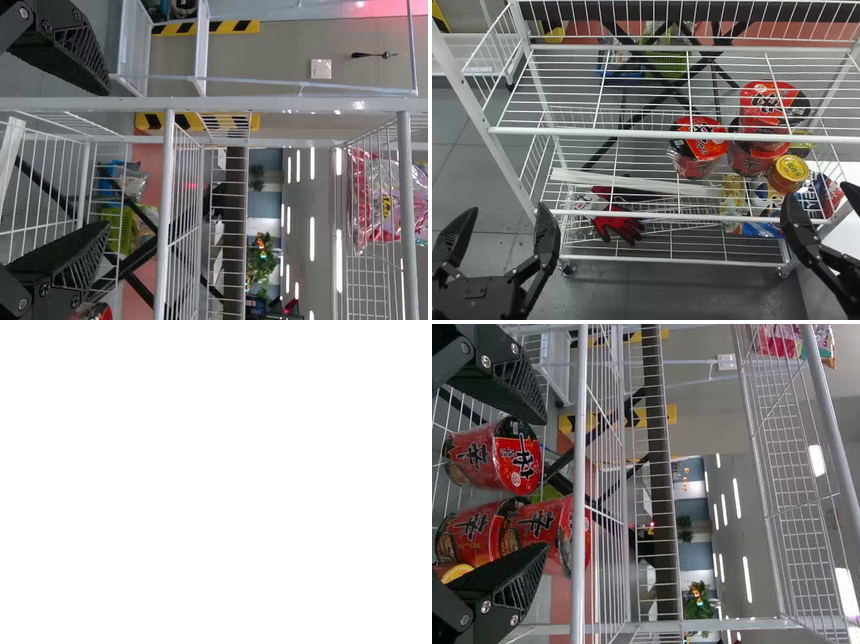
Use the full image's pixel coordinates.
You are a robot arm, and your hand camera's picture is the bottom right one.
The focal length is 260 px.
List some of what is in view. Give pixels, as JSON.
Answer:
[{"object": "top shelf", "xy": [800, 525]}]

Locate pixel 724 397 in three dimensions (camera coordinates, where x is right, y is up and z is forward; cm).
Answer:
(47.8, 54.5, 167.9)

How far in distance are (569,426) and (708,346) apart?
42.88 inches

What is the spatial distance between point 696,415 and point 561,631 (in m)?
1.488

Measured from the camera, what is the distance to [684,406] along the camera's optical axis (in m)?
1.696

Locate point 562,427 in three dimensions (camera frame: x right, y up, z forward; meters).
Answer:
(-0.580, 0.370, 1.768)

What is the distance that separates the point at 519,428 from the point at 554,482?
273 mm

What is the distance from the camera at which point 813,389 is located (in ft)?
5.307

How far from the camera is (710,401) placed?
1683 mm

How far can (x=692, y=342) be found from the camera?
1.813 meters

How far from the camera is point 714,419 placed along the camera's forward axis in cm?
176.1

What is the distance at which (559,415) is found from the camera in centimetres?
179.5

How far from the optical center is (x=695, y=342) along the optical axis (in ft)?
5.939

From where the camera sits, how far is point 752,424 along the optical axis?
0.562m

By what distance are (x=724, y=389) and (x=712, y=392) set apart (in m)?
0.076
